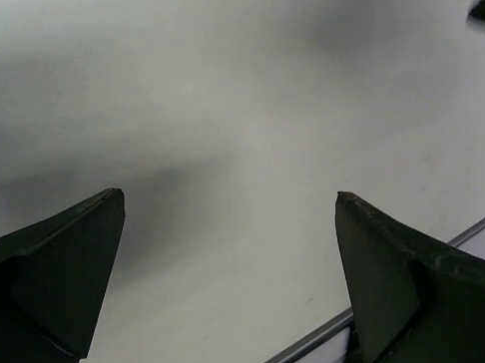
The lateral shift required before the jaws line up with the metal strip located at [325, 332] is 89 millimetres to the right.
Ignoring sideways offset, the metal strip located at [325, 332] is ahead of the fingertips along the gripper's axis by 28 millimetres.
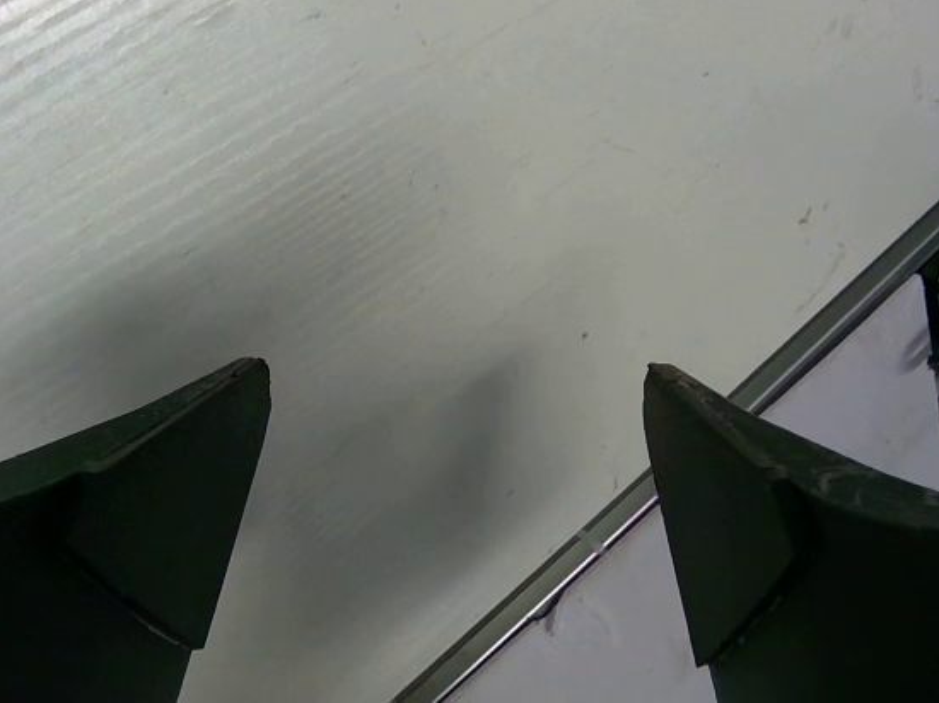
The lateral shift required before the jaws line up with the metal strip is 26 millimetres to the right.
